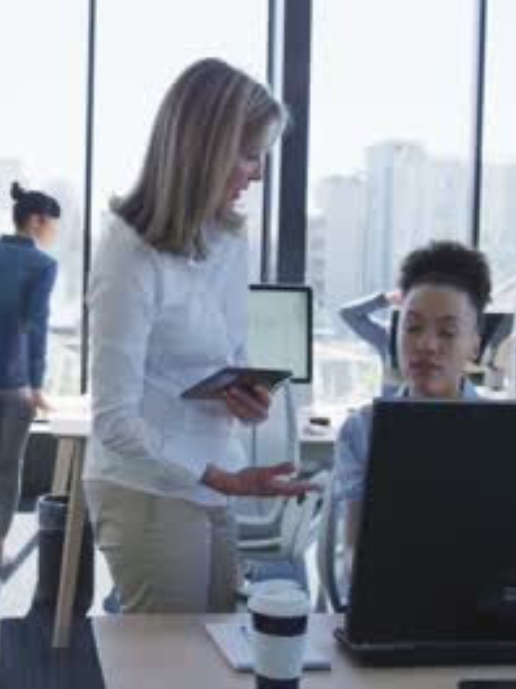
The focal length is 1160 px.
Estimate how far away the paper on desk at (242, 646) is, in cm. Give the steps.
Edge pixels: (208, 637), (331, 666)
Real size ≈ 16.8 cm
Apparent size = √((331 - 208)² + (666 - 637)²) = 126 px
Depth = focal length · real size / apparent size = 1160 · 16.8 / 126 = 154.7 cm
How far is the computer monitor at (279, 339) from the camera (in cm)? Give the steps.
Edge pixels: (294, 284), (294, 383)
Real size ≈ 34.7 cm
Apparent size = 383 - 284 = 99 px
Depth = focal length · real size / apparent size = 1160 · 34.7 / 99 = 406.6 cm
